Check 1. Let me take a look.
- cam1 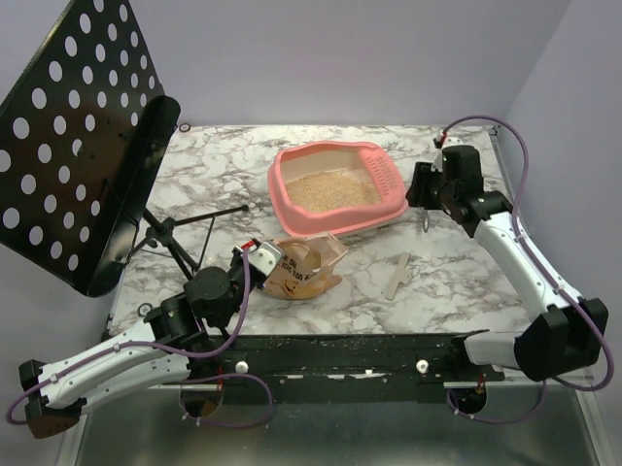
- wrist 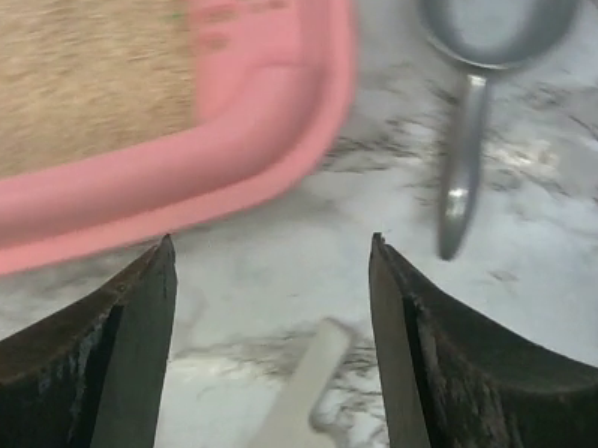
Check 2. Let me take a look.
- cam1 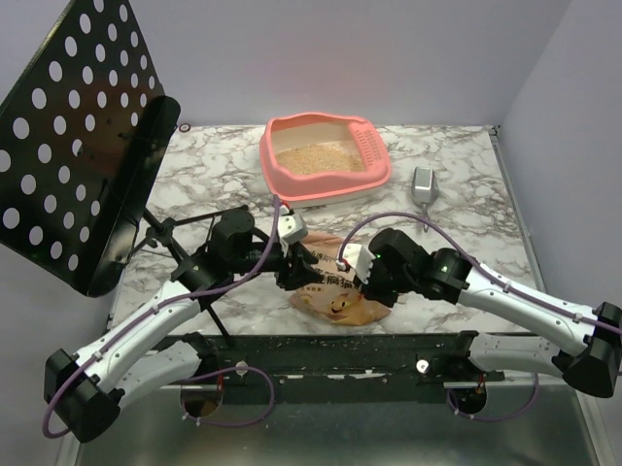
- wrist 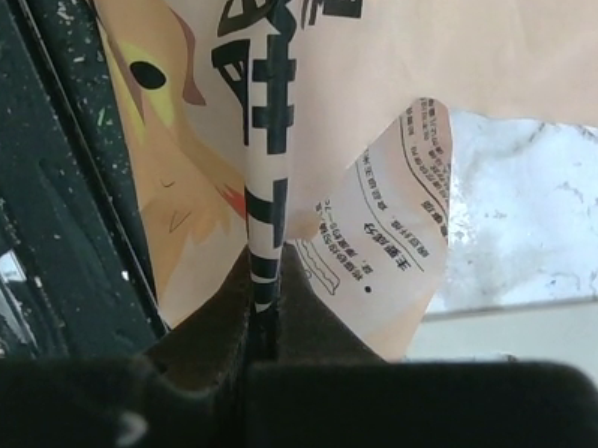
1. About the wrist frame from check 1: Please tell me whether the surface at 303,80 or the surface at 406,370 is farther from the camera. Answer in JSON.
{"answer": "surface at 303,80"}
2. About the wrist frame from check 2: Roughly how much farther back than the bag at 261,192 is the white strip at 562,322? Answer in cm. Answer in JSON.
{"answer_cm": 20.2}
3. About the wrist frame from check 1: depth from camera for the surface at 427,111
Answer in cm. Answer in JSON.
{"answer_cm": 32.5}
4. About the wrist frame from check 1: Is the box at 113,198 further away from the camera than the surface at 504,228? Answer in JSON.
{"answer": false}
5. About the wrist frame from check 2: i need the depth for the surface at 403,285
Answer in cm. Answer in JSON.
{"answer_cm": 16.5}
